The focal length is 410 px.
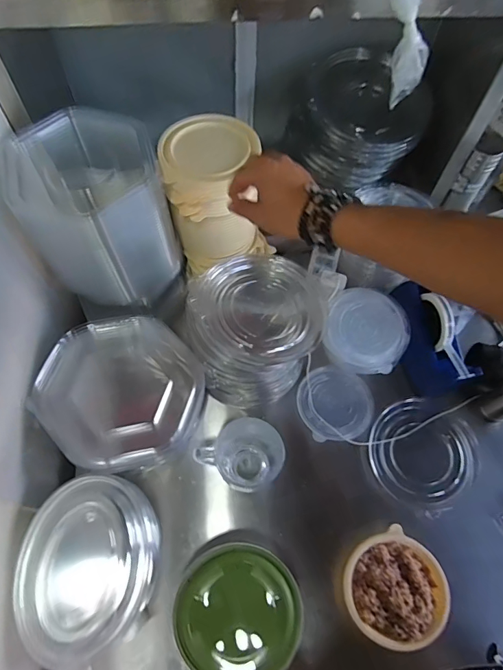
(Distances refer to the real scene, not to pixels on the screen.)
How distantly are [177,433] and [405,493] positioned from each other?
0.403 meters

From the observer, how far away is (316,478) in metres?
0.801

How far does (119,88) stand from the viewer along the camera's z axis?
87.6cm

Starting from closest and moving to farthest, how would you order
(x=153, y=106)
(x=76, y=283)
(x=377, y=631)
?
(x=377, y=631) < (x=76, y=283) < (x=153, y=106)

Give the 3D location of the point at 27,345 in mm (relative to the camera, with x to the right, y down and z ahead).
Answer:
(-331, 19, 611)

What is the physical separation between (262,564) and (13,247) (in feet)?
1.857

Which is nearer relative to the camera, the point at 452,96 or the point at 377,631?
the point at 377,631

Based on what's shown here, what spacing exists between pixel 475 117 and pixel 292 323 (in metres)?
0.430

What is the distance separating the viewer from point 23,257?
0.618 m

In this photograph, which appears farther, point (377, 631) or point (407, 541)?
point (407, 541)

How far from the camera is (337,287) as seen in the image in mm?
737

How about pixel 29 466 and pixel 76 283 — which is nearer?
pixel 29 466

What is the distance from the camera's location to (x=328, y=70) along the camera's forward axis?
0.788 metres

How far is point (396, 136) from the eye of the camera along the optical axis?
31.55 inches

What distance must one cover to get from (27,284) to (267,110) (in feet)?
1.894

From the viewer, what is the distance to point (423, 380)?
0.758 metres

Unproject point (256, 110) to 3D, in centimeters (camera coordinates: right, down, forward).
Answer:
(1.1, -44.2, 88.1)

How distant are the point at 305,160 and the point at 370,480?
600 mm

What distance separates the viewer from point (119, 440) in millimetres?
637

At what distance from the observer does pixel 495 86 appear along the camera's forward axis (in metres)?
0.647

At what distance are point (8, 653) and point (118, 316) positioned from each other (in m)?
0.533

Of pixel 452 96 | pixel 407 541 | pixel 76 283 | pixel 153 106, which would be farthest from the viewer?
pixel 153 106

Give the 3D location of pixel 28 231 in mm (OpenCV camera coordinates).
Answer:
(-301, -136, 577)
